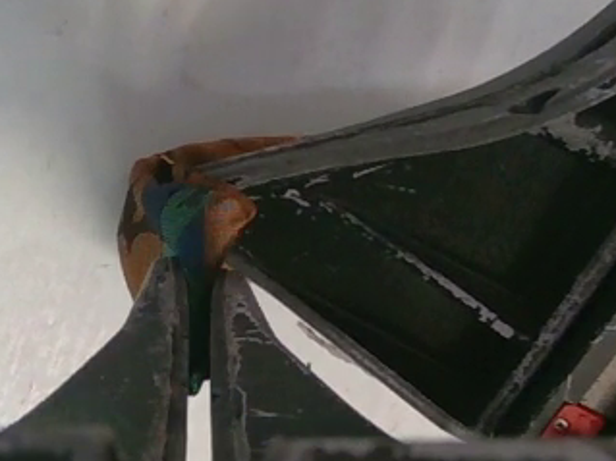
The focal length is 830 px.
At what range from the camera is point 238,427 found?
0.259ft

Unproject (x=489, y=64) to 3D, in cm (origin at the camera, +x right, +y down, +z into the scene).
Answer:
(5.6, -5.2, 26.3)

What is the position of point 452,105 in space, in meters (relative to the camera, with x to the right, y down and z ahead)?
(0.029, -0.026, 0.174)

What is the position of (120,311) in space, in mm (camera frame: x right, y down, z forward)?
(-47, 20, 205)

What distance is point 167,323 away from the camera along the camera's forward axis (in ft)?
0.359

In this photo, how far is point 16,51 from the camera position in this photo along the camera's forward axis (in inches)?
6.60

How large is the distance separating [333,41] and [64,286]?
9.5cm

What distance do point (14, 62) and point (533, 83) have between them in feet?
0.346

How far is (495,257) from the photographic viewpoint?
0.167 metres

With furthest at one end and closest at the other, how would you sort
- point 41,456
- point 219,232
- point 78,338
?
point 78,338
point 219,232
point 41,456

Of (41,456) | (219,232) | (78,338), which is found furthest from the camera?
(78,338)

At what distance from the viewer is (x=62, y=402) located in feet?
0.276

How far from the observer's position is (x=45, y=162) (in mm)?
180

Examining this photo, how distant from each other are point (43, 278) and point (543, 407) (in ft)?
0.362

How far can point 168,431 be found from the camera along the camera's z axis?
7.9 centimetres

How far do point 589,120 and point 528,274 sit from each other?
0.032m

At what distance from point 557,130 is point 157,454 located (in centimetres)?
10.5

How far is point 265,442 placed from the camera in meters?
0.075

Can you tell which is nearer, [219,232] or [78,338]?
[219,232]

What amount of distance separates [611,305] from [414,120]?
0.173ft

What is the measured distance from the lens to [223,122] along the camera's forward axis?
0.206 meters
